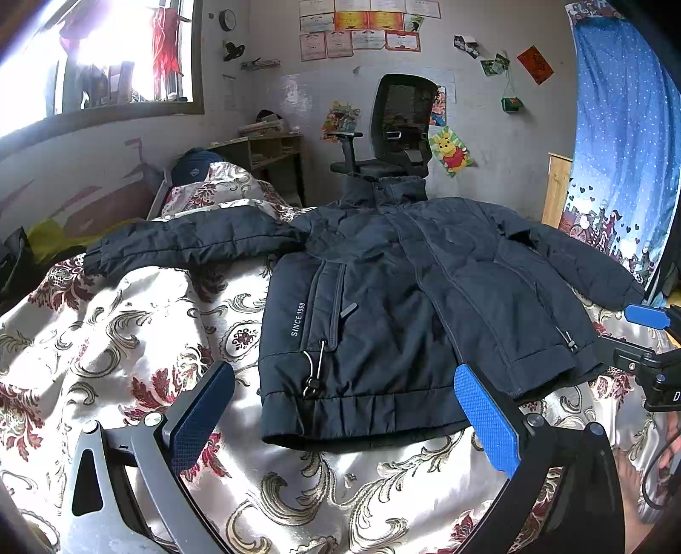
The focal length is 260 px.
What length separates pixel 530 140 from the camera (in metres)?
1.558

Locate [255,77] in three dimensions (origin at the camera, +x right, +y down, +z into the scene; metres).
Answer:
(-0.694, -1.679, 1.517)

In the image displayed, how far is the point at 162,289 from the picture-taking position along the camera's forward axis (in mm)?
300

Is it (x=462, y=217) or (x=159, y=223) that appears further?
(x=462, y=217)

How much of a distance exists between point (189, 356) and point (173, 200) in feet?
2.052

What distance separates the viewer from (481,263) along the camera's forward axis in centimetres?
39.3

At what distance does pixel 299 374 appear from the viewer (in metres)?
0.220

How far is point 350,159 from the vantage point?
117.8 centimetres

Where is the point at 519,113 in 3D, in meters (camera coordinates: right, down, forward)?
(1.506, -1.465, 1.456)

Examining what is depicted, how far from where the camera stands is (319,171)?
1974 millimetres

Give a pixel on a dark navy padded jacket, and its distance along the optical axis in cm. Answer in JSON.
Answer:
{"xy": [383, 298], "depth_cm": 31.2}

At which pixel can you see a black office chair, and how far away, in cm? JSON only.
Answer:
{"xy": [395, 127], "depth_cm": 107.3}

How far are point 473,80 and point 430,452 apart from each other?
236.8 centimetres

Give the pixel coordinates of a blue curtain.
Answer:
[626, 149]

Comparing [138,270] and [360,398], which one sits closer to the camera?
[360,398]

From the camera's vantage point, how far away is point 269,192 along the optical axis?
2.705 ft

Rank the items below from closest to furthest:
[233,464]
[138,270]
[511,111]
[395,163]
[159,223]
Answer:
1. [233,464]
2. [138,270]
3. [159,223]
4. [395,163]
5. [511,111]

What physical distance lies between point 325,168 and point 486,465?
212.1 cm

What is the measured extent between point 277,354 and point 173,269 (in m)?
0.236

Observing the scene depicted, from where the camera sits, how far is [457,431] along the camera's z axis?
21.4 cm

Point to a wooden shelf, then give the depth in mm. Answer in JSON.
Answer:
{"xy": [267, 154], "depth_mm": 1242}
